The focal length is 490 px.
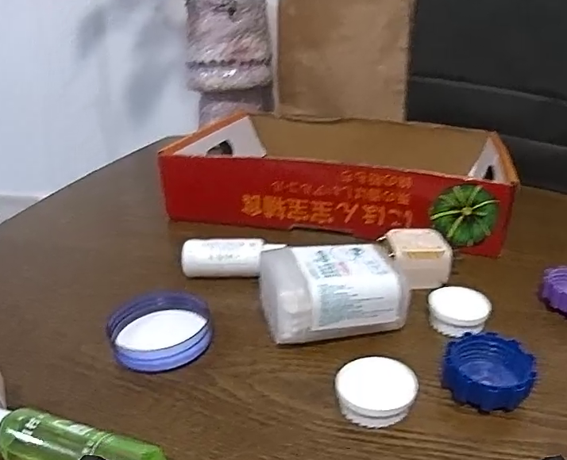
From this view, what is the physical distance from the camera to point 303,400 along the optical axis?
9.82 inches

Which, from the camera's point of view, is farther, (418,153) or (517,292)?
(418,153)

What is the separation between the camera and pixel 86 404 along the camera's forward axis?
0.817 feet

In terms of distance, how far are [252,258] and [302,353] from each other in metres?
0.096

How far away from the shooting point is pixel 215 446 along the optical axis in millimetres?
221

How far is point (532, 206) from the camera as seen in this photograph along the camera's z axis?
0.525 m

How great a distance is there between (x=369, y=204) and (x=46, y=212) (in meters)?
0.384

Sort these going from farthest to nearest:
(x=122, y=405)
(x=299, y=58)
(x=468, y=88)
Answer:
(x=299, y=58), (x=468, y=88), (x=122, y=405)

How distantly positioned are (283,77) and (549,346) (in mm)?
585

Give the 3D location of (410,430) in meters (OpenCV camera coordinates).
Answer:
(0.064, 0.100, 0.226)

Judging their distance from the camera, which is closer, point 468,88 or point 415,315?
point 415,315

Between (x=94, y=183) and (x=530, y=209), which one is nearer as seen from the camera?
(x=530, y=209)

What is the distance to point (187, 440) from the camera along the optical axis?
225 mm

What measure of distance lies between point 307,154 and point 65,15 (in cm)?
64.5

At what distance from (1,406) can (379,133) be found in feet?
1.712

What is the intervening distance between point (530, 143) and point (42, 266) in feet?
1.927

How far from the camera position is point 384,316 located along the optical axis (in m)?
0.288

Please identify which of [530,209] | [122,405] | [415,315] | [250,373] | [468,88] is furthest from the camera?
[468,88]

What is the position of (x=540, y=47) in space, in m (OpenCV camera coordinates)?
(0.316, -0.248, 0.533)

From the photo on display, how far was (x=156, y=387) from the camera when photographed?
0.262 metres

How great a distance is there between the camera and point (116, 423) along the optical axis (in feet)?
0.774

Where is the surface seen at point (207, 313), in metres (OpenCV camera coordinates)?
(-0.049, 0.053, 0.310)

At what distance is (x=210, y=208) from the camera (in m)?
0.466
